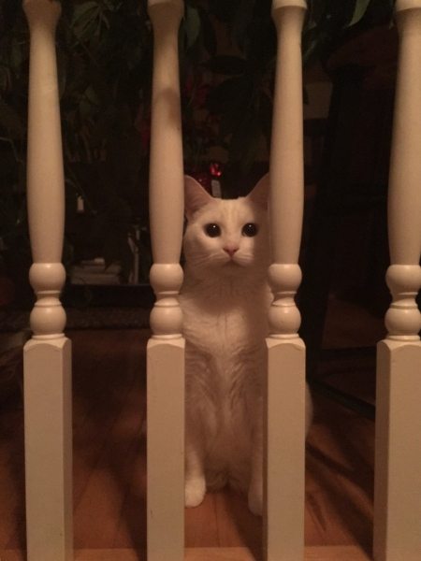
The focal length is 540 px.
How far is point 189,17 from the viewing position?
77 centimetres

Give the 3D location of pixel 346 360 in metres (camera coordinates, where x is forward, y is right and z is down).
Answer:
(1.66, 0.42, 0.25)

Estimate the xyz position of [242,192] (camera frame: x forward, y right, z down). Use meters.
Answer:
(1.38, 0.08, -0.22)

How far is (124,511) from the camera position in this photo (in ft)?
2.57

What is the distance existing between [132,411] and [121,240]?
1.39 ft

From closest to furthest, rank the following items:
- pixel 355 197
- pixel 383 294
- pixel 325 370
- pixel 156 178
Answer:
pixel 156 178
pixel 355 197
pixel 325 370
pixel 383 294

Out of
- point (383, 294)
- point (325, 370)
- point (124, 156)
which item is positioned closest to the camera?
point (124, 156)

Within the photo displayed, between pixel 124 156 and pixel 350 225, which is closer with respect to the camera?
pixel 124 156

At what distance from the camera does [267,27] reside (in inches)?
27.8

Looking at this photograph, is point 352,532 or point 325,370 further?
point 325,370

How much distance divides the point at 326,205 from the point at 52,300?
712mm

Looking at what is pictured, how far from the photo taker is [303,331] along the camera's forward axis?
4.08ft

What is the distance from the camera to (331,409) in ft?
4.08

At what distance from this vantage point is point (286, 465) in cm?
62

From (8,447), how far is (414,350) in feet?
2.54

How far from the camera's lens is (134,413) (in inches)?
48.0

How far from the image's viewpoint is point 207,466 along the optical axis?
0.86 meters

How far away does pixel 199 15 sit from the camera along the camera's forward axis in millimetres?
819

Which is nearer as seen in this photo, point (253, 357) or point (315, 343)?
point (253, 357)

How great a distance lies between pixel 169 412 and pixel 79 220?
4.46 feet

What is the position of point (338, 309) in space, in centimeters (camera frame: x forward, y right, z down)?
(258, 61, 14)

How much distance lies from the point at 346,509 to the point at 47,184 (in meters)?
0.61

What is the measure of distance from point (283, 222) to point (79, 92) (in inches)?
17.4
